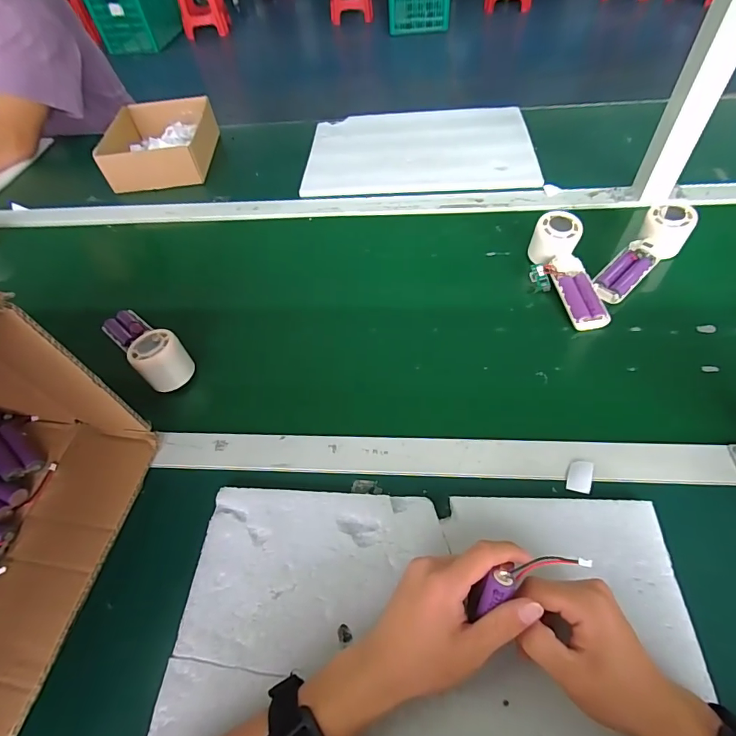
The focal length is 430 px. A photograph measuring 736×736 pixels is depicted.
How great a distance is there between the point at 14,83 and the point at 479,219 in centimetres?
96.6

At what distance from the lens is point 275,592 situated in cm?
36.4

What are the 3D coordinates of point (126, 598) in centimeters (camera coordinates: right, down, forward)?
(-21.3, 20.3, 37.7)

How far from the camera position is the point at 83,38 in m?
0.942

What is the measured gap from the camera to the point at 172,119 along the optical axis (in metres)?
0.854

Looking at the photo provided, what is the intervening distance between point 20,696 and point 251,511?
21.3 centimetres

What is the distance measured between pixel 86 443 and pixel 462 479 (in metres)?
0.415

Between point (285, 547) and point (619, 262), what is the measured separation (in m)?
0.525

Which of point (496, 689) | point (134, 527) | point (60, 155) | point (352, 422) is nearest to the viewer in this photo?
point (496, 689)

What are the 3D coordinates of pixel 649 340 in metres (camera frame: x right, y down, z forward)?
(0.331, -0.033, 0.501)

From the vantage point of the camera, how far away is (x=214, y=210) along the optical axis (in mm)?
744

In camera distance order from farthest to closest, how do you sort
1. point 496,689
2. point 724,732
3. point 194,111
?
point 194,111 > point 496,689 > point 724,732

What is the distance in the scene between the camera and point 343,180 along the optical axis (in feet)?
2.469

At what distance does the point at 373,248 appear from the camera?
2.065ft

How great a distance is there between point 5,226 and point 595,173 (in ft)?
3.392

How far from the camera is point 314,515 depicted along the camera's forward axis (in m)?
0.403

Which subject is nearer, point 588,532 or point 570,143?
point 588,532

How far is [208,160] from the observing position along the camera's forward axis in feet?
2.695

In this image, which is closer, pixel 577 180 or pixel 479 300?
pixel 479 300

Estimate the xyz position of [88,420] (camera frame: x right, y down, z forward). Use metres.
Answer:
(-0.323, 0.061, 0.493)

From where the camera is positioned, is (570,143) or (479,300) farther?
(570,143)

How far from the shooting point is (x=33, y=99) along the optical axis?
2.836 feet

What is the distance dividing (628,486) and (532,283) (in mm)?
284
